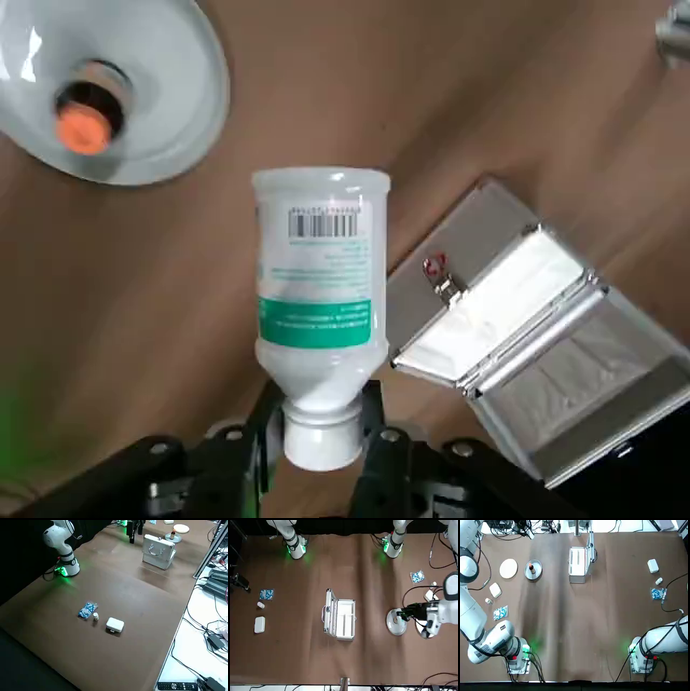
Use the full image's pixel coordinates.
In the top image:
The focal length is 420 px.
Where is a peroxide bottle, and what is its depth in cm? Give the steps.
Pixel: (322, 290)
Edges: (321, 167), (321, 471)
Span in pixels = 471 - 167 = 304 px
Actual span ≈ 9.9 cm
Distance = focal length · actual span / span in pixels = 420 · 9.9 / 304 = 13.7 cm
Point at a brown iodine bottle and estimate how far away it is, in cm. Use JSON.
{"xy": [86, 120], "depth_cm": 27.1}
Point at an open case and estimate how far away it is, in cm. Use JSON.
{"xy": [517, 345], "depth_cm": 58.3}
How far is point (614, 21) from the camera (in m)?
0.45
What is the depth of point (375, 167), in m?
0.48
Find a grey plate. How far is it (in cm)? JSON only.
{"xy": [163, 86], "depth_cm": 35.8}
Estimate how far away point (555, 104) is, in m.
0.50
